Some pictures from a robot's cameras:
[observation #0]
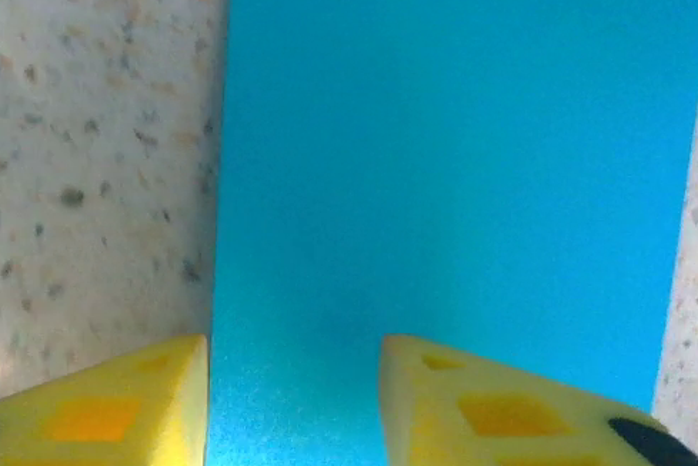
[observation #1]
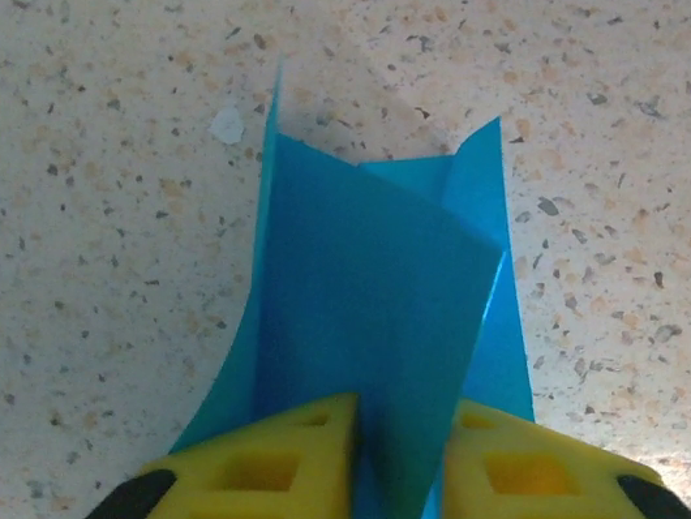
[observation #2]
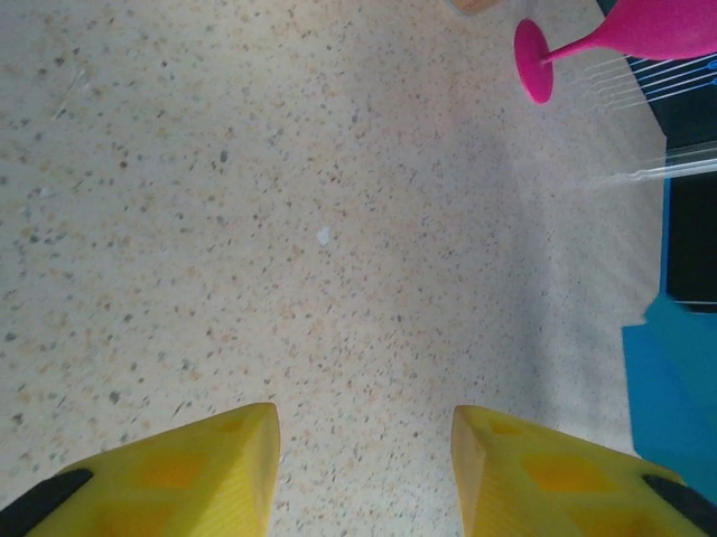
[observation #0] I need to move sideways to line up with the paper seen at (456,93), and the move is 0.031 m to the right.
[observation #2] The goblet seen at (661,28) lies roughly 0.378 m from the fingertips.
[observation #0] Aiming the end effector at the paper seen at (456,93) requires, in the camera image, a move up.
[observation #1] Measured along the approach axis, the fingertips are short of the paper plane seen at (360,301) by 0.007 m.
